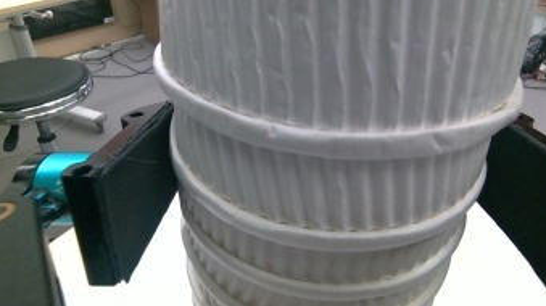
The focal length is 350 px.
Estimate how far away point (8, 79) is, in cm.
92.4
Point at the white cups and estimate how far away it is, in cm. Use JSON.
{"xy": [334, 165], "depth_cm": 5.0}
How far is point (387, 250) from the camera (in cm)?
5.8
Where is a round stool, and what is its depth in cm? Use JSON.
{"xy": [20, 87], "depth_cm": 89.7}
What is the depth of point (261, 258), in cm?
6.1
